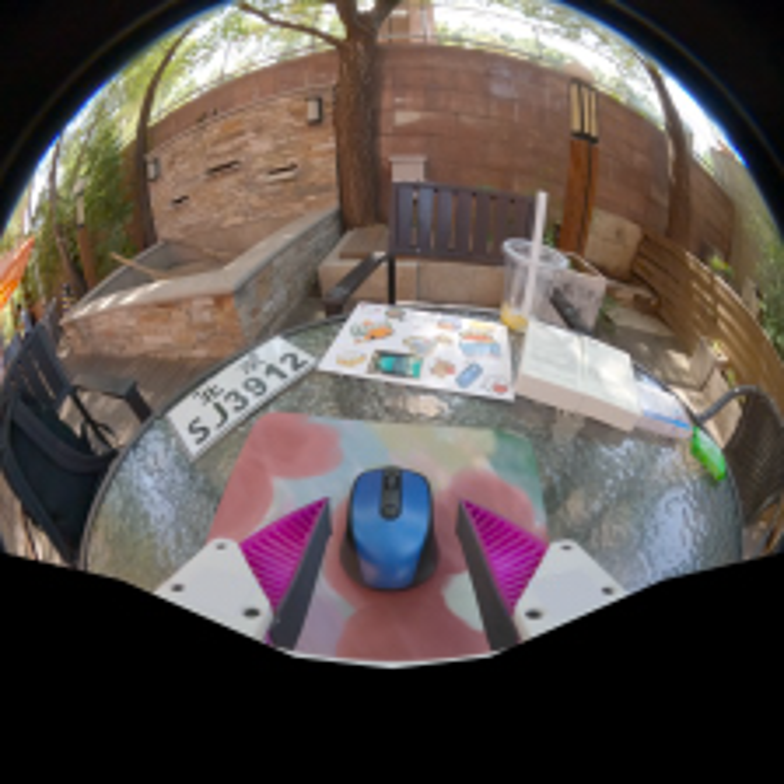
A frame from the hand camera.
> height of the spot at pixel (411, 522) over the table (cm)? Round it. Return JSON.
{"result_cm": 4}
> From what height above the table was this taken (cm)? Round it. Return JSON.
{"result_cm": 21}
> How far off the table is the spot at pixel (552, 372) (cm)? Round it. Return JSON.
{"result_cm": 3}
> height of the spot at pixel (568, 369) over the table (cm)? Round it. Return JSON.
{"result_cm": 3}
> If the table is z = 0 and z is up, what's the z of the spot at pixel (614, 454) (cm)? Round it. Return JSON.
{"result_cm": 0}
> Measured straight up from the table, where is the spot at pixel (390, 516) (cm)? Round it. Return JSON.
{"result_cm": 4}
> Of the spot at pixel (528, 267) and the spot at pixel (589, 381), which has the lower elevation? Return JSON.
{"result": "spot at pixel (589, 381)"}
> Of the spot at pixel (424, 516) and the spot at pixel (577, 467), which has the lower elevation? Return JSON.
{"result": "spot at pixel (577, 467)"}
